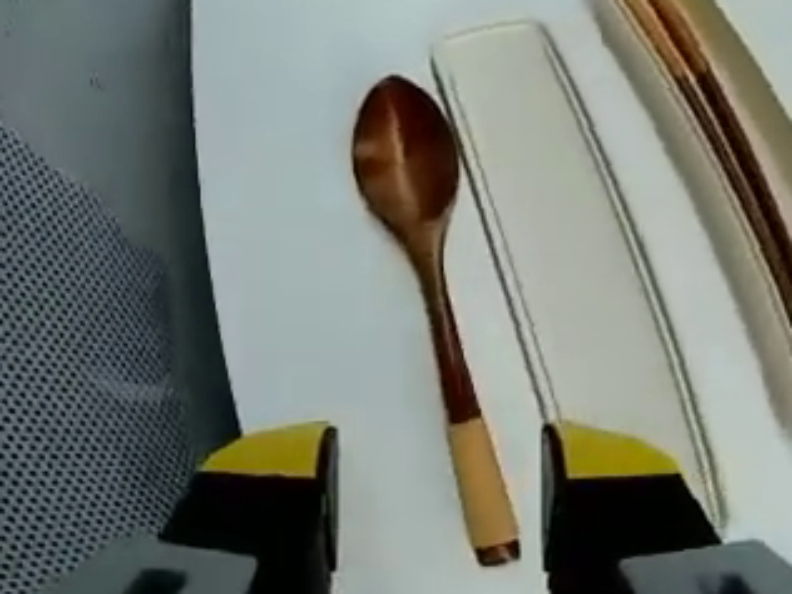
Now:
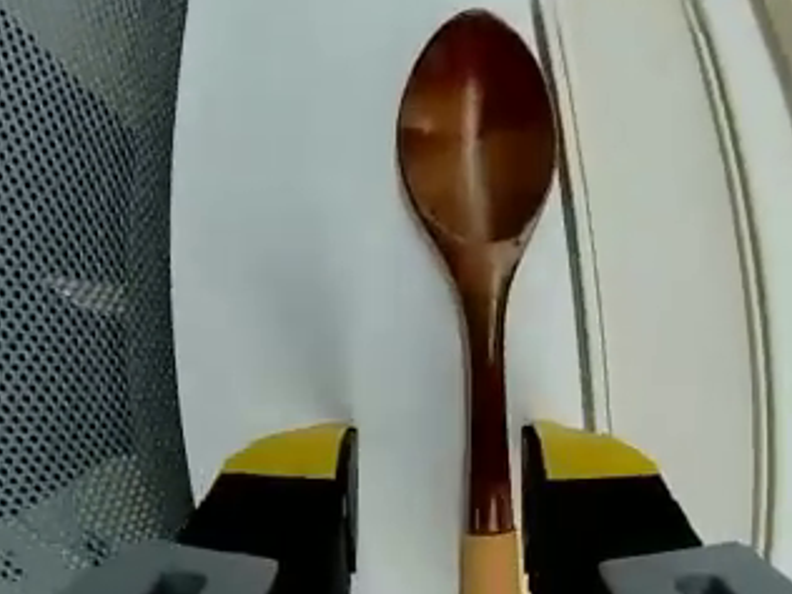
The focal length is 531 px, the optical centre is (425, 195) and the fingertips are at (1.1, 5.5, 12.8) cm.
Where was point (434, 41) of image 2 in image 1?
[367, 102]
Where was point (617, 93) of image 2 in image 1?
[499, 116]
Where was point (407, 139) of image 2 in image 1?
[361, 167]
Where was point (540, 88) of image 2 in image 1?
[440, 122]
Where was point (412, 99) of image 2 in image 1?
[359, 142]
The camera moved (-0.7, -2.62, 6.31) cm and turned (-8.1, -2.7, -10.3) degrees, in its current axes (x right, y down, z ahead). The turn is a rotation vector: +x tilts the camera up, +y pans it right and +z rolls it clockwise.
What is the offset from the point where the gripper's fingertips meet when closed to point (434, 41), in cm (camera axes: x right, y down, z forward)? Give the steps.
In image 1: (367, 102)
Lens distortion: too large to triangulate
Estimated depth ≈ 13.4 cm
Right of the camera = (x - centre x) · depth / focal length = (434 - 425) · 13.4 / 531 = 0.2 cm
Down from the camera = (y - centre y) · depth / focal length = (41 - 195) · 13.4 / 531 = -3.9 cm
From the fingertips = (right, down, depth) - fingertips = (0.2, -3.9, 13.4) - (1.1, 5.5, 12.8) = (-0.9, -9.4, 0.6) cm
If I closed now, would that point be between the fingertips? no
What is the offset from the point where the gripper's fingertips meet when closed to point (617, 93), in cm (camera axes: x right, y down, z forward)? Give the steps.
In image 1: (499, 116)
Lens distortion: too large to triangulate
Estimated depth ≈ 14.4 cm
Right of the camera ≈ 5.5 cm
Down from the camera ≈ -2.9 cm
From the fingertips = (right, down, depth) - fingertips = (5.5, -2.9, 14.4) - (1.1, 5.5, 12.8) = (4.4, -8.4, 1.6) cm
If I closed now, would that point be between the fingertips? no
